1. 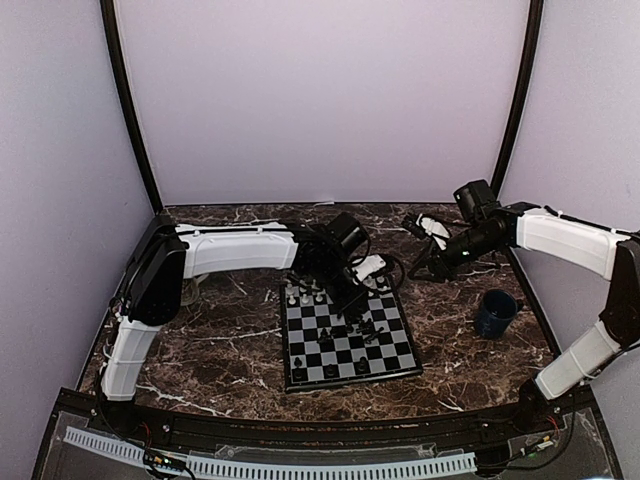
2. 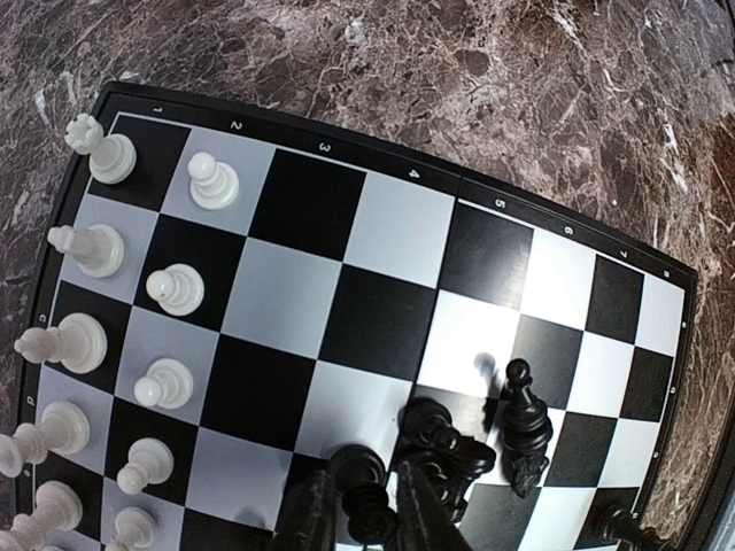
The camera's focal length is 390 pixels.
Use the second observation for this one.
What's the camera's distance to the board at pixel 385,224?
0.128 m.
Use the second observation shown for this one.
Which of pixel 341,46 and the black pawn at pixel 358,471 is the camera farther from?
Pixel 341,46.
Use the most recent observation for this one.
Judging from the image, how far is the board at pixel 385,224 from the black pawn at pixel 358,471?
0.078 m.
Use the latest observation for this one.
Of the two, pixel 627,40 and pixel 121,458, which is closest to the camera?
Pixel 121,458.
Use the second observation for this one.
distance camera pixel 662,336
0.141 m.
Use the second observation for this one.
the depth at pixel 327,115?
0.146 m.
